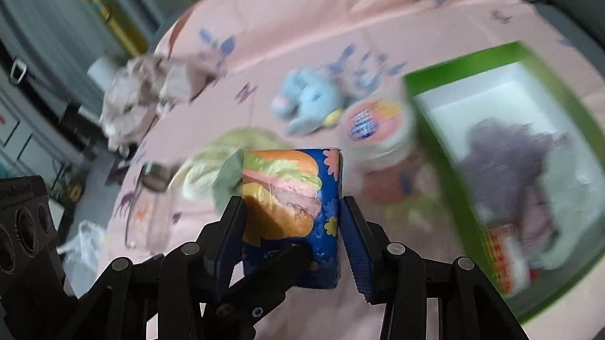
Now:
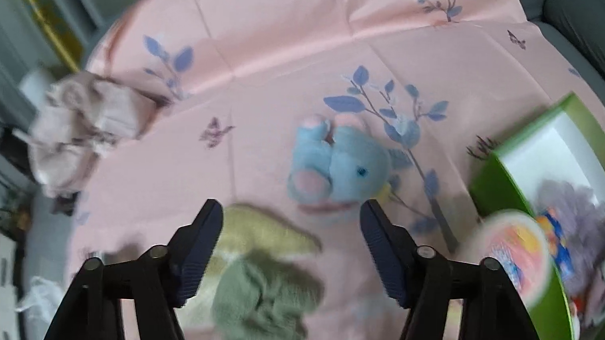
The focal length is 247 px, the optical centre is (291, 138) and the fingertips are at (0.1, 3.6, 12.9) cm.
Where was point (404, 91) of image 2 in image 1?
[376, 57]
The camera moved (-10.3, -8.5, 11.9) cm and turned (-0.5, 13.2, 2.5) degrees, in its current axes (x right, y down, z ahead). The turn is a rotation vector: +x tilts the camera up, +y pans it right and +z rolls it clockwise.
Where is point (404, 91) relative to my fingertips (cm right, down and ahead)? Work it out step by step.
In image 1: (376, 57)
Lens distortion: small
Corrected for the turn = (376, 57) rotated by (0.5, -13.2, -2.5) degrees = (313, 56)
Disparity in x = 313 - 404 = -91 px
Pixels from centre = 313 - 291 = 22 px
Depth = (focal length × move right - pixels from centre × move ahead) / disparity = (247 × (-10.3) - 22 × 11.9) / (-91) = (-2544.1 - 261.8) / (-91) = -2805.9 / (-91) = 30.8 cm
Right of the camera ≈ 15.4 cm
Down from the camera ≈ -6.4 cm
Offset = (right, down, depth) - fingertips = (15.4, -6.4, 30.8) - (0.1, 3.6, 12.9) = (15.3, -10.0, 17.9) cm
Would closing now pinch that exact spot? no
